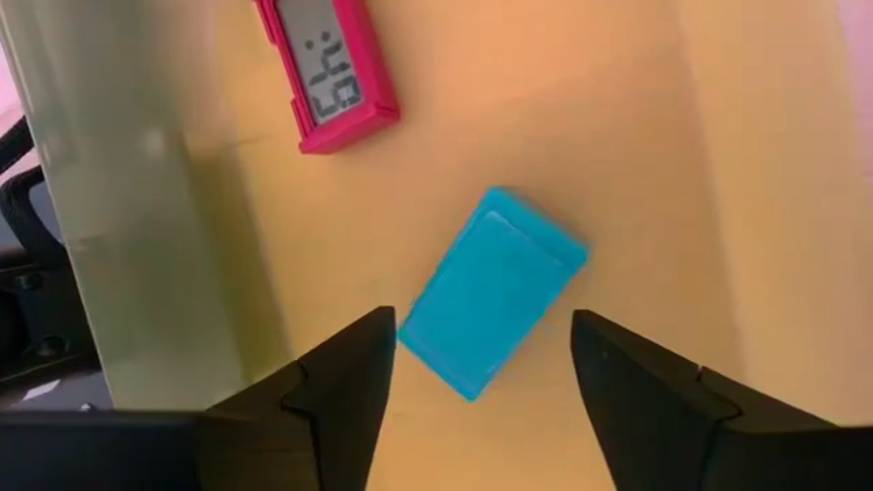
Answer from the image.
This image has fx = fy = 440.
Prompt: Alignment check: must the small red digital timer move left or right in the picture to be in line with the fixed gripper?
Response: right

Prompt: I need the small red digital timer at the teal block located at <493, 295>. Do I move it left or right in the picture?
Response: right

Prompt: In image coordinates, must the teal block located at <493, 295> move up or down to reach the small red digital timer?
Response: up

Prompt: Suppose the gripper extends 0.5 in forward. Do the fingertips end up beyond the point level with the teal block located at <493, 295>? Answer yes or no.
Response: no

